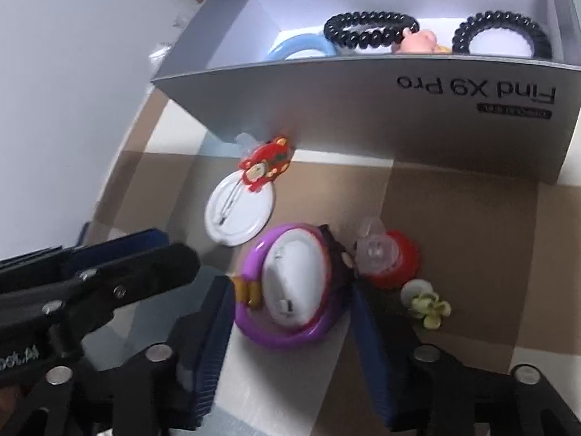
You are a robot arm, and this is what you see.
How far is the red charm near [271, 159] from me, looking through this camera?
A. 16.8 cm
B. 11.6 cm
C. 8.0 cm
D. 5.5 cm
A
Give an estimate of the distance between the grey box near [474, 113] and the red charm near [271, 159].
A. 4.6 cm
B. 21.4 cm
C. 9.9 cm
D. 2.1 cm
C
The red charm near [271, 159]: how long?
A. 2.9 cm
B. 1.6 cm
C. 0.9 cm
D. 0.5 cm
A
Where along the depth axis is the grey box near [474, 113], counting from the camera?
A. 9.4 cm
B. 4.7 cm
A
